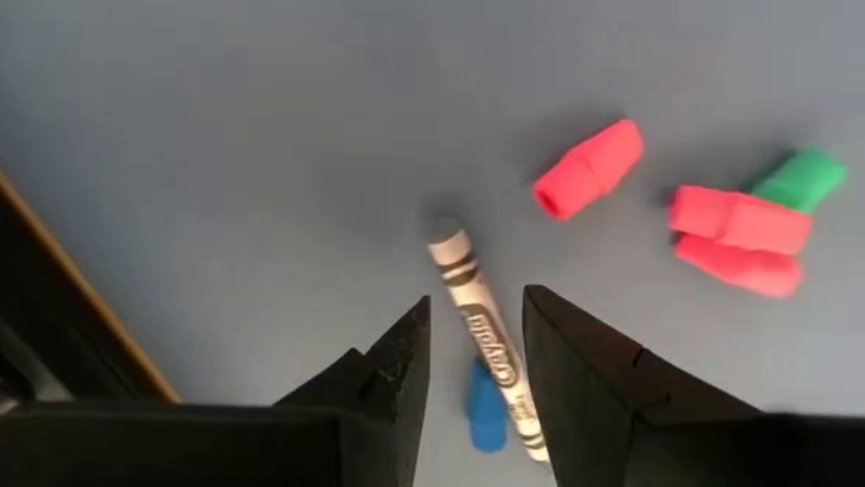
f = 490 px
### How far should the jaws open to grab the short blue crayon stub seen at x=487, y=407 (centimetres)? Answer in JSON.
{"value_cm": 1.0}

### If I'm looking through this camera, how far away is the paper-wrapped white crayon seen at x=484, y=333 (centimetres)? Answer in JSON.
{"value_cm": 11.9}

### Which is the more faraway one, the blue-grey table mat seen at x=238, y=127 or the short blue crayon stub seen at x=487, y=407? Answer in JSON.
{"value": "short blue crayon stub"}

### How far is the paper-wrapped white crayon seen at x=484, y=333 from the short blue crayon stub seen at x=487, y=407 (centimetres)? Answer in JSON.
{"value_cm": 2.4}

